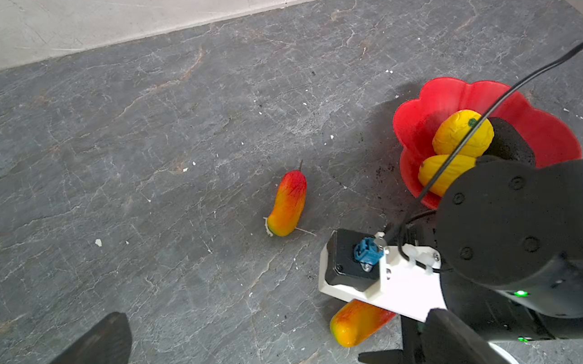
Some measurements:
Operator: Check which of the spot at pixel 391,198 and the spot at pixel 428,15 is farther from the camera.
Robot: the spot at pixel 428,15
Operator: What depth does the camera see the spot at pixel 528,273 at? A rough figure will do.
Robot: 14 centimetres
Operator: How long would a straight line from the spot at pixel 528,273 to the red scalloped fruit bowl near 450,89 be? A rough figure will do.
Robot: 40 centimetres
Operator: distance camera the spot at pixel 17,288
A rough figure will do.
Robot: 34 centimetres
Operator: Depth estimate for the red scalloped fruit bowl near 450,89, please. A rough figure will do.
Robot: 47 centimetres
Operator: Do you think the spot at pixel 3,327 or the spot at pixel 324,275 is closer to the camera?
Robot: the spot at pixel 324,275
